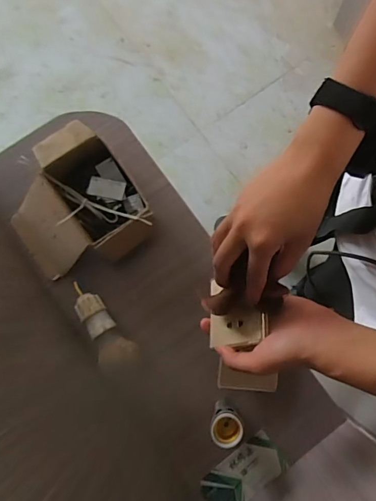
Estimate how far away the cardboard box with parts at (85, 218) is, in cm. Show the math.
Edges: (38, 142), (117, 260)
Physical size ≈ 20.7 cm
Apparent size = √((117 − 38)² + (260 − 142)²) = 142 px
Focal length ≈ 410 px
Distance = focal length × physical size / apparent size = 410 × 20.7 / 142 = 59.8 cm
